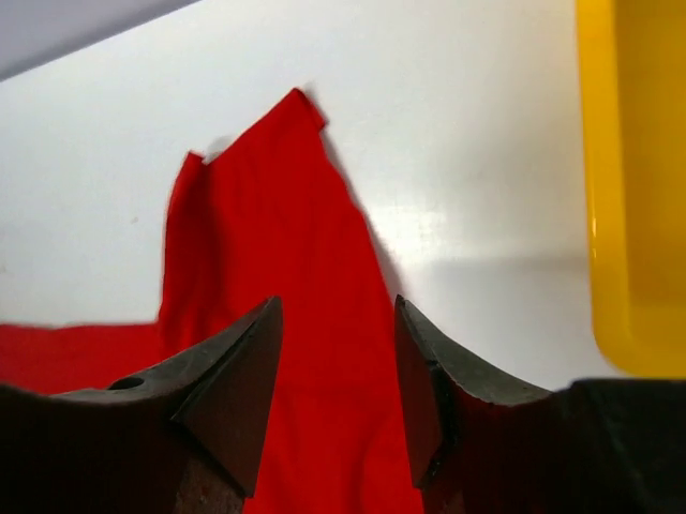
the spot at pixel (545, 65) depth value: 20.4 cm.
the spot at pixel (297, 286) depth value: 26.6 cm.
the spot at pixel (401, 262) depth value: 24.4 cm.
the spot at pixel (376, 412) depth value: 25.2 cm.
